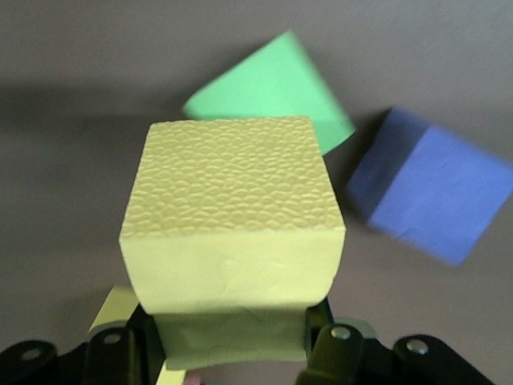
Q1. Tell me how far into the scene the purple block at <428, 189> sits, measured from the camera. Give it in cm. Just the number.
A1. 21.5

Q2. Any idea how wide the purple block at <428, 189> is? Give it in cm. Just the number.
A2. 7.7

